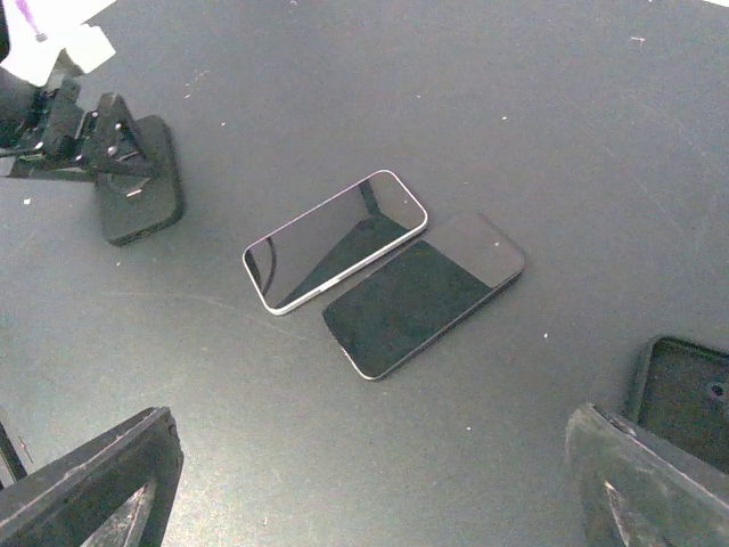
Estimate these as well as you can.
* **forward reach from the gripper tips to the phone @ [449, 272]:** 22.8 centimeters
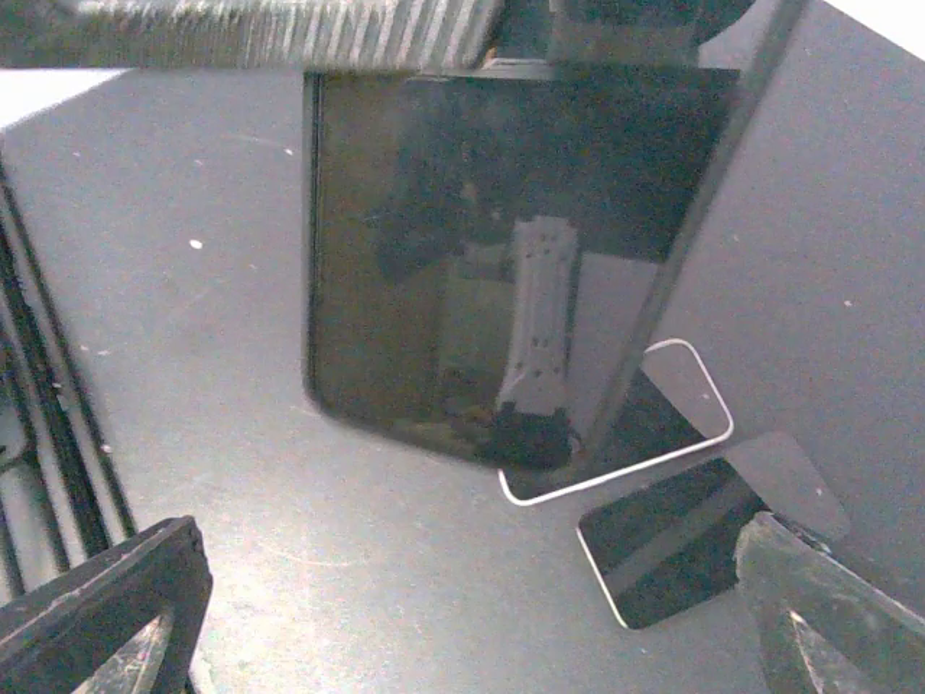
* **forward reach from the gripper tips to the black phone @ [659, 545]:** 17.2 centimeters
